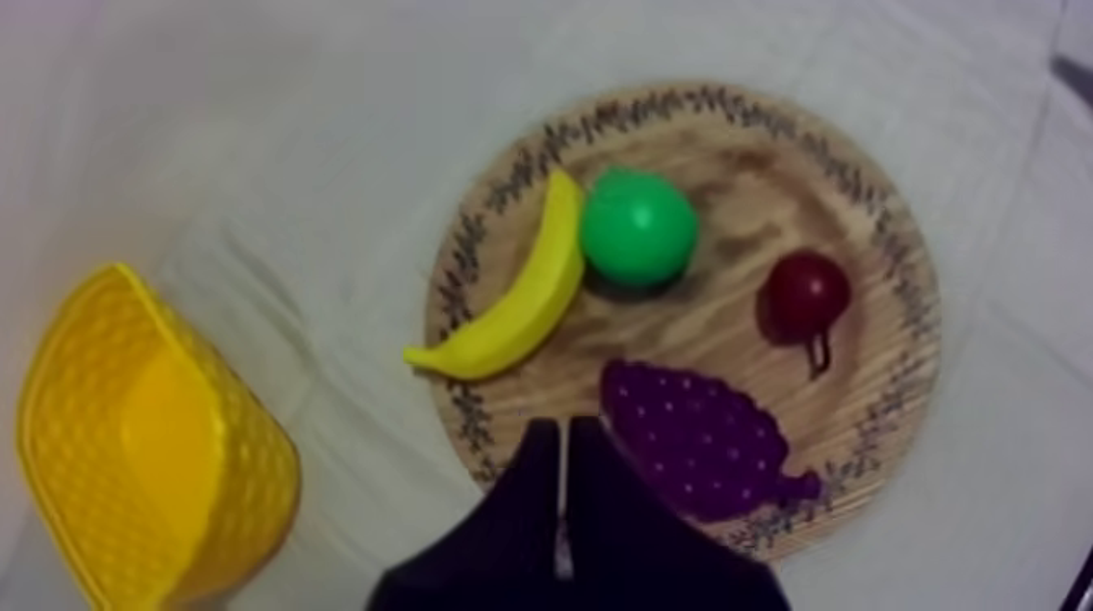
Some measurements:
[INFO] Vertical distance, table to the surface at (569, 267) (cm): 3
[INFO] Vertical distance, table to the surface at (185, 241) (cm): 0
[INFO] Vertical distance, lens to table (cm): 38
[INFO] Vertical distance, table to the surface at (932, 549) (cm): 0
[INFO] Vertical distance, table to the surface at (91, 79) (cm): 17
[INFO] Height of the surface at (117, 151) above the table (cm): 11
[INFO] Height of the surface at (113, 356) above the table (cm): 5
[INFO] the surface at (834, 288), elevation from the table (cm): 5
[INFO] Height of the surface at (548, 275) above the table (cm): 4
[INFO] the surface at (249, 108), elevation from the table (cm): 2
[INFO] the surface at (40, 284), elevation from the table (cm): 10
